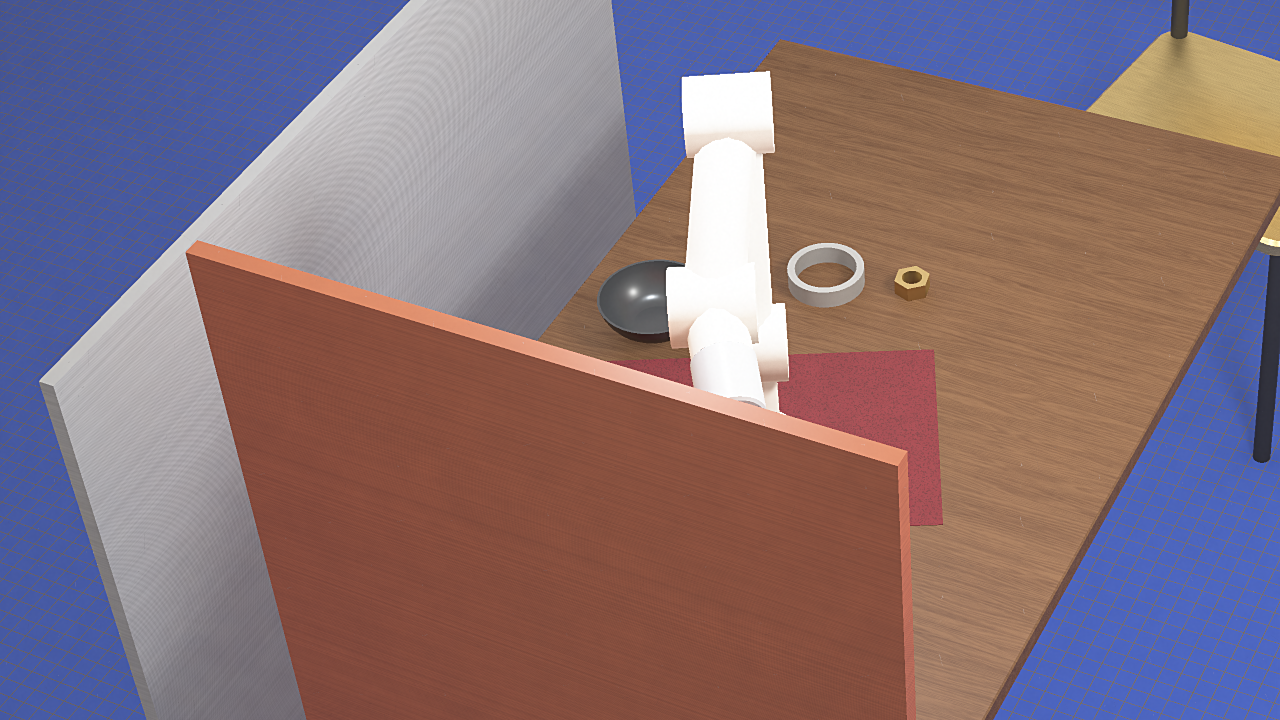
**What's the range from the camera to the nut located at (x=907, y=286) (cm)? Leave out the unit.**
332

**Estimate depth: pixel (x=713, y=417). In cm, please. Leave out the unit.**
241

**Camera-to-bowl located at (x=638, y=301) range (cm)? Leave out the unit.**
336

